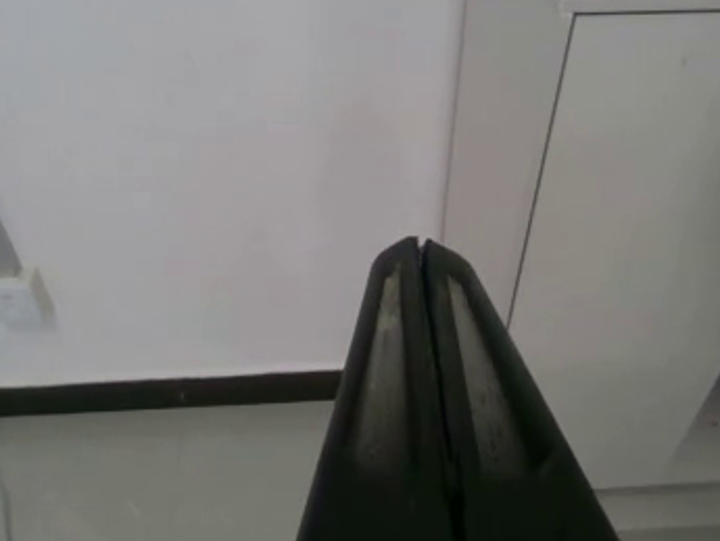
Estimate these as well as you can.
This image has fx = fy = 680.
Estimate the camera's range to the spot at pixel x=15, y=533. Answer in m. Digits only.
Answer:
1.025
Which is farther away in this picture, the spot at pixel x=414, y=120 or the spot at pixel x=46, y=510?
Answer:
spot at pixel x=46, y=510
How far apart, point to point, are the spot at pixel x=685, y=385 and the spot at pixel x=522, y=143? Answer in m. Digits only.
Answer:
0.382
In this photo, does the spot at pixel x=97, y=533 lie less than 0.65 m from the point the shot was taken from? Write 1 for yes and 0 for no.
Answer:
0
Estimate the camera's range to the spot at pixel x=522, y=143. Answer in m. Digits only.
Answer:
0.546
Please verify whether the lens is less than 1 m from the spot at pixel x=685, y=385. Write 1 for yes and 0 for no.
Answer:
1
